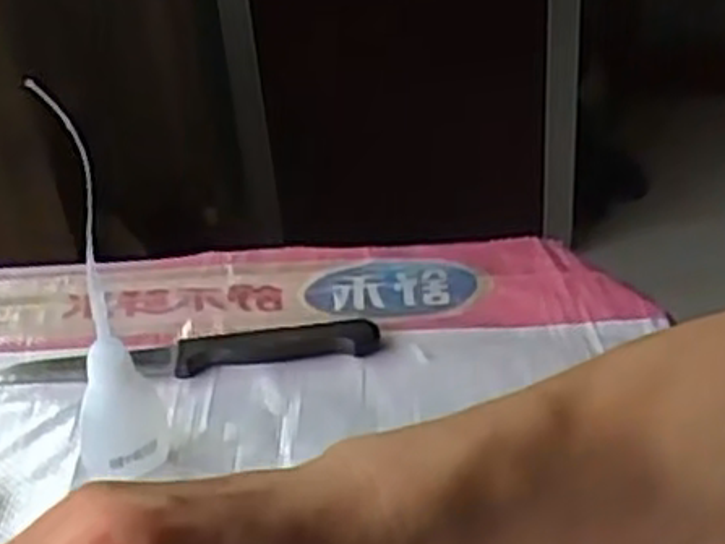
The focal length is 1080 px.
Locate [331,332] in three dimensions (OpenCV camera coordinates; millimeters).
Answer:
(-14, 28, 500)

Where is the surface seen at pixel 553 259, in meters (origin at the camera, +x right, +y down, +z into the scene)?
(0.099, -0.006, 0.557)

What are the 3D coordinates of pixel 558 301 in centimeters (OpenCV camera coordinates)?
(9.6, 1.4, 52.9)

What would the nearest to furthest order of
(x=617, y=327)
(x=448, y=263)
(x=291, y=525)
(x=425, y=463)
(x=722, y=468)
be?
(x=291, y=525) → (x=425, y=463) → (x=722, y=468) → (x=617, y=327) → (x=448, y=263)

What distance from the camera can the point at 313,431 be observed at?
46.0cm

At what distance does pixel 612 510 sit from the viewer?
0.341 m

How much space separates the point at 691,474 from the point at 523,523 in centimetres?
6.2

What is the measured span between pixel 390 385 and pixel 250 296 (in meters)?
0.104

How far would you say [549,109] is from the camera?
2.784 metres

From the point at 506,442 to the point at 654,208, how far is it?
2213mm

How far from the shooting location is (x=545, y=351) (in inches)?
19.65

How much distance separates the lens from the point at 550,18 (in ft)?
8.230

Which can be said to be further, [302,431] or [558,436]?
[302,431]

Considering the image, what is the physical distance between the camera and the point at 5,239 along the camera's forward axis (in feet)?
5.426

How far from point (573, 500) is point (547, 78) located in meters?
2.478

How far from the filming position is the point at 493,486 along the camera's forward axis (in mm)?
321

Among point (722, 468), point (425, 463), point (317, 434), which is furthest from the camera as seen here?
point (317, 434)

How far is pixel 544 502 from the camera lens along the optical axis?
1.082ft

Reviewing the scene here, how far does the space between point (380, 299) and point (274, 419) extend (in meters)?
0.102

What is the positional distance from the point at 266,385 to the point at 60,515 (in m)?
0.216

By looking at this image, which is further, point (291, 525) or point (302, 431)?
point (302, 431)

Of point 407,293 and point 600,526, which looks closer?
point 600,526

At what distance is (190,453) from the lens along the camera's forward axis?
452 mm
